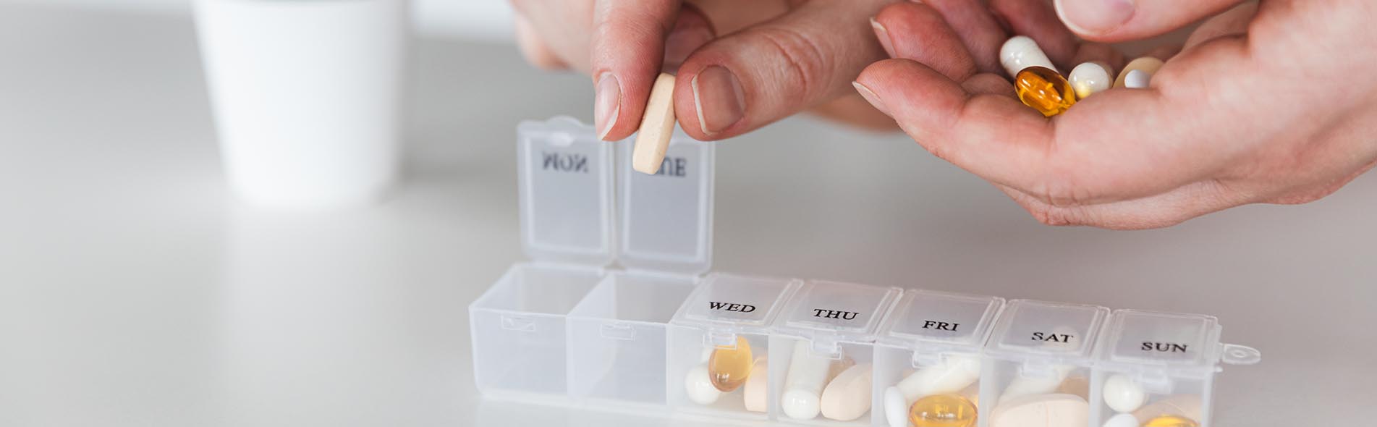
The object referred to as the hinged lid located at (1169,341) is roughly 3 centimetres long.
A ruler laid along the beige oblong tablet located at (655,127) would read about 2 centimetres.
